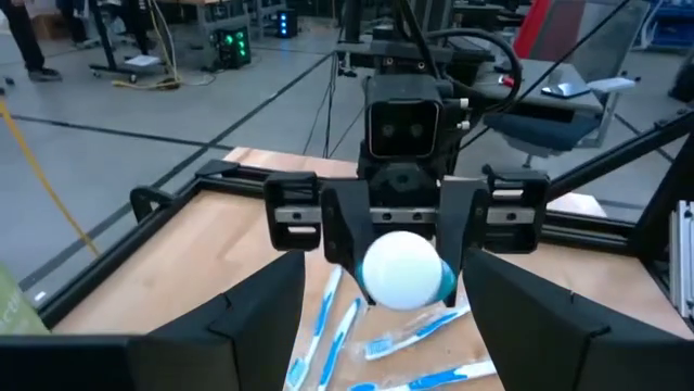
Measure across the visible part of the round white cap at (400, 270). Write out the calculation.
Real span ≈ 2.4 cm
Edges: (362, 270), (441, 270)
Span in pixels = 441 - 362 = 79 px
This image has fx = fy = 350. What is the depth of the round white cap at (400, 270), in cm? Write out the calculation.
Depth = focal length × real span / span in pixels = 350 × 2.4 / 79 = 10.6 cm
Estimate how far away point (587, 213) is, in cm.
60.0
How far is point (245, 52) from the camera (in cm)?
448.9
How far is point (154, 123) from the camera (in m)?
2.95
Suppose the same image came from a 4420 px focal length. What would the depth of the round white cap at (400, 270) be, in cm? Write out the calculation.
Depth = focal length × real span / span in pixels = 4420 × 2.4 / 79 = 134.3 cm
